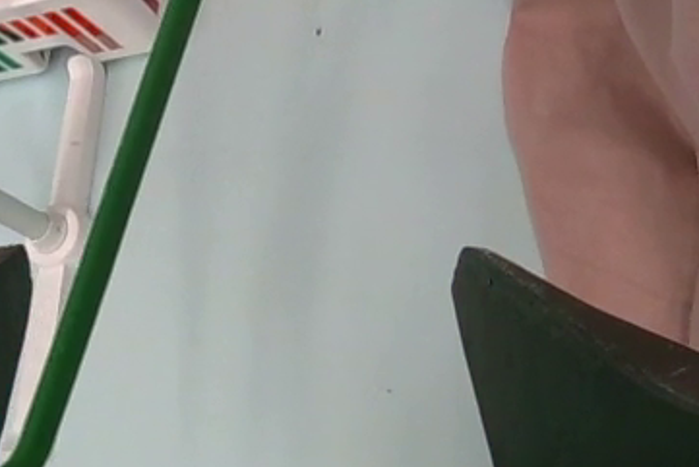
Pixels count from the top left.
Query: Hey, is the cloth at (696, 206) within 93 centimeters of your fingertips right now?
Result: Yep.
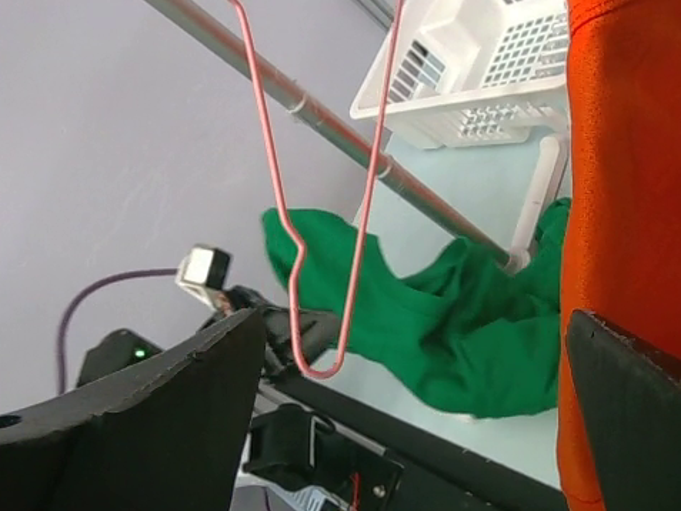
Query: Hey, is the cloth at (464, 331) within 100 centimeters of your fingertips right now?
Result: Yep.
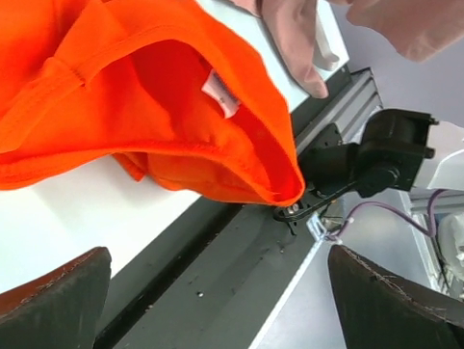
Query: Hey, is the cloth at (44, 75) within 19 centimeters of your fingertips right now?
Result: Yep.
